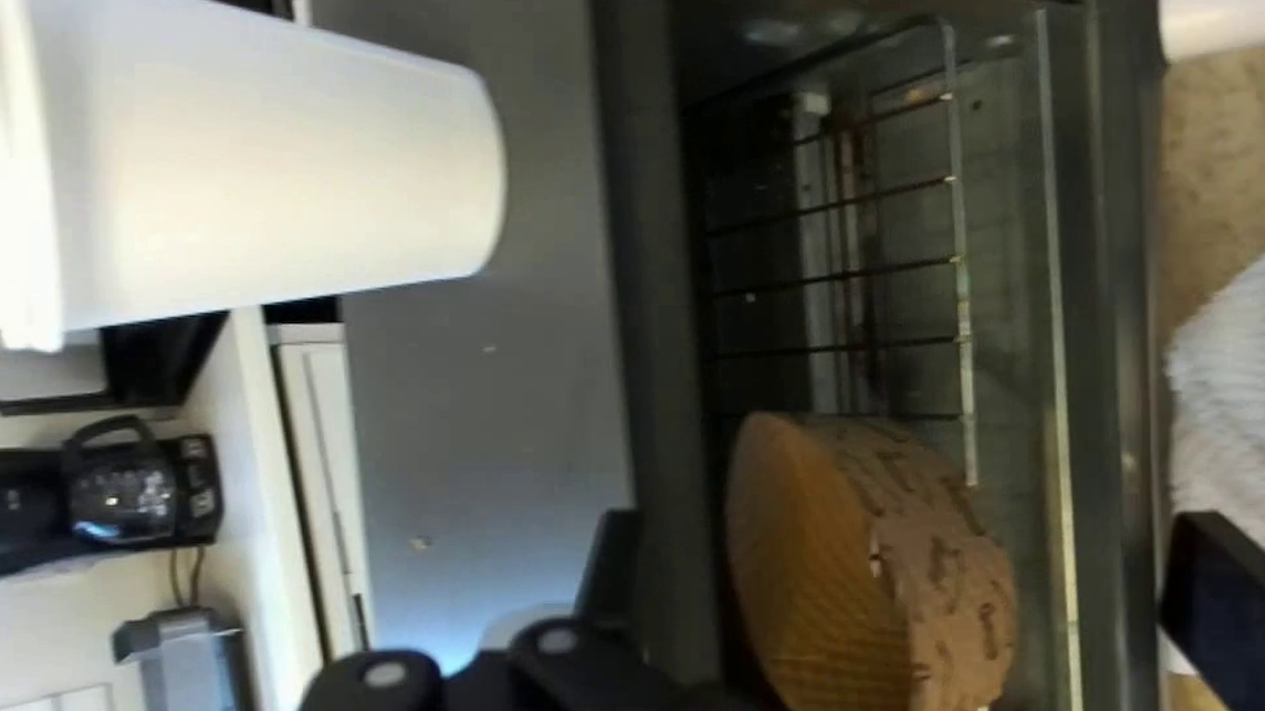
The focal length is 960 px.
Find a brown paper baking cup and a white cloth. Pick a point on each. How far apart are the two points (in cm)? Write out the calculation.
Brown paper baking cup: at (870, 562), depth ≈ 25.1 cm
White cloth: at (1253, 346), depth ≈ 29.2 cm
Offset in the image plane ≈ 13.6 cm
Depth offset = 29.2 - 25.1 = 4.1 cm
Distance = √(offset in the image plane² + depth offset²) = √(13.6² + 4.1²) = 14.2 cm
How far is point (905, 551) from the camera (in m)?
0.25
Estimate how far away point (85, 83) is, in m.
0.17
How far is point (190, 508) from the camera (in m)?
1.33
